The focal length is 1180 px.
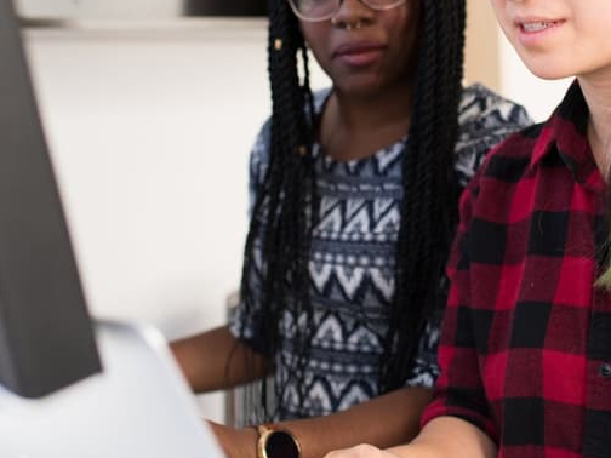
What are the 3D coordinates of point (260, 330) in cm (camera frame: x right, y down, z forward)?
(-6, 14, 166)

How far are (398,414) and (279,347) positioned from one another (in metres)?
0.33

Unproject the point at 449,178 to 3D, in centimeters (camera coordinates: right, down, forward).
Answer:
(18, -6, 149)

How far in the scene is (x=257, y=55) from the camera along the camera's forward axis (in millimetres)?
2173

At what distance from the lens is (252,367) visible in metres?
1.72

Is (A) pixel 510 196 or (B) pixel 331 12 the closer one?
(A) pixel 510 196

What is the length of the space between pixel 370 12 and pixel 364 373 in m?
0.47

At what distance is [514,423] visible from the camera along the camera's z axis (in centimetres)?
113

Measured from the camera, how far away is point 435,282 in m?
1.47

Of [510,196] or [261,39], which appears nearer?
[510,196]

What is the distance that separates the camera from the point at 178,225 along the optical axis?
215 cm

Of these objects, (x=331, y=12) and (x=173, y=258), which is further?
(x=173, y=258)

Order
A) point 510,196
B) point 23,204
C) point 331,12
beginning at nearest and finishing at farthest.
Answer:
1. point 23,204
2. point 510,196
3. point 331,12

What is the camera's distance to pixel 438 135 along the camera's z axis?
151 centimetres

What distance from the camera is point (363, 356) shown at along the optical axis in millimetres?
1529

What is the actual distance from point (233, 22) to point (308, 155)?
507mm

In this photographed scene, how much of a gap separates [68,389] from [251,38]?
1.81 m

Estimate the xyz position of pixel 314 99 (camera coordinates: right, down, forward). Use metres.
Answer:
(0.01, -0.19, 1.76)

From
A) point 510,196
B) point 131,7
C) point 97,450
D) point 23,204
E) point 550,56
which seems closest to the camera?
point 23,204

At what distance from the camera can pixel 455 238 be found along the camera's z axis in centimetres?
137

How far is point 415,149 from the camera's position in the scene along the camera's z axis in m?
1.51

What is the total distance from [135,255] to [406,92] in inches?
28.2

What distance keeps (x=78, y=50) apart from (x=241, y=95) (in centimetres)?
32
